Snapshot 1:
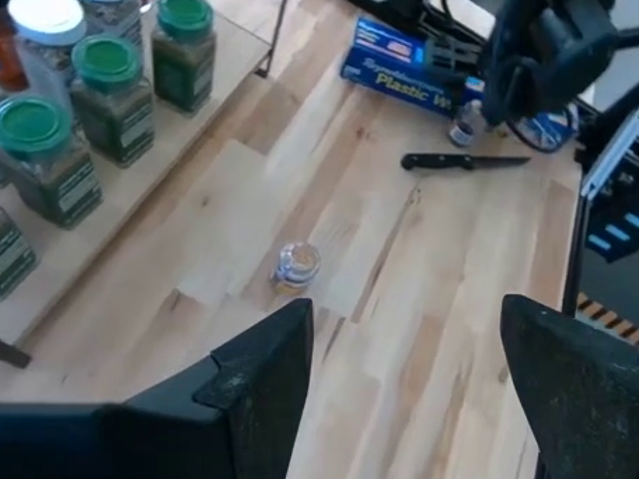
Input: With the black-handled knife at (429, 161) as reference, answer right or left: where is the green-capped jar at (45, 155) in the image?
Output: Left
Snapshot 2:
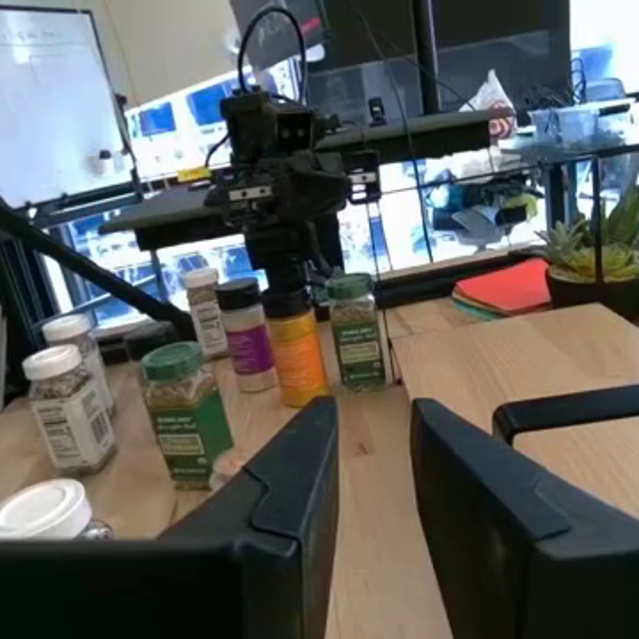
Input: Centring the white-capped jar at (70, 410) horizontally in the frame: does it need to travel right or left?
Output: Right
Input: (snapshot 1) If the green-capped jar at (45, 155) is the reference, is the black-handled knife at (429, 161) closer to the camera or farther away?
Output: Farther
